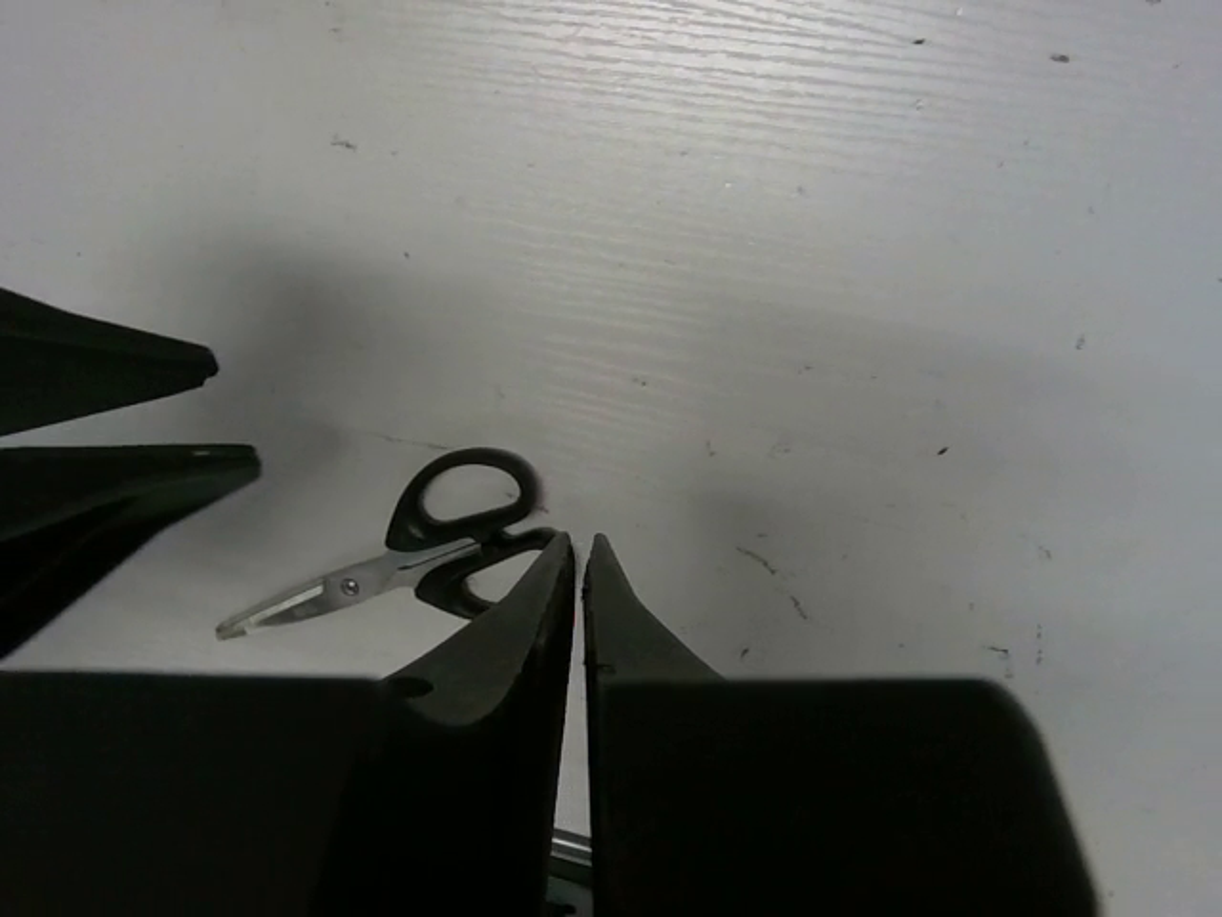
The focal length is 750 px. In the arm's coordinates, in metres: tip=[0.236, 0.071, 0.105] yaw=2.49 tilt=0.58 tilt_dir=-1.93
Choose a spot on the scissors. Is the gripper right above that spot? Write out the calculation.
Scissors: at (430, 558)
Where the gripper would land: (648, 425)
Error right in the image ≈ -0.076 m
Error up in the image ≈ -0.053 m
Image right, in the arm's axes = (cos(yaw), sin(yaw)) = (cos(2.49), sin(2.49)) = (-0.795, 0.606)
Image up, in the arm's axes = (-sin(yaw), cos(yaw)) = (-0.606, -0.795)
Move = error right × image right + error up × image up = -0.076 × (-0.795, 0.606) + (-0.053) × (-0.606, -0.795) = (0.093, -0.004) m
Target = tip + move = (0.236, 0.071) + (0.093, -0.004) = (0.329, 0.067) m
Distance to move = √(0.093² + (-0.004)²) = 0.093 m
Lined up (within 0.02 m)? 0.093 ≥ 0.02, so no
